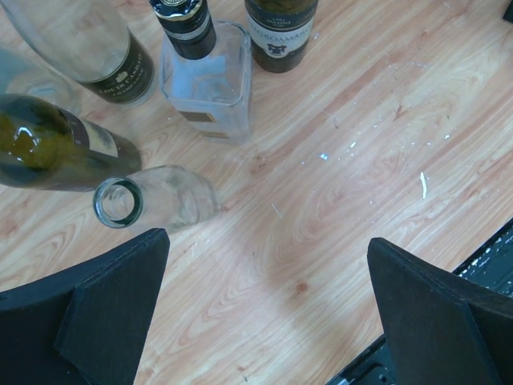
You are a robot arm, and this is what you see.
> To slide the dark bottle at x=280, y=18 until it touches the labelled bottle at x=34, y=148, which way, left or right, must the dark bottle at x=280, y=18 be pushed as seen in the image?
A: left B: right
A
> If this photo were flipped horizontally, left to right, would the dark bottle at x=280, y=18 be on the right or left side of the labelled bottle at x=34, y=148?
A: left B: right
A
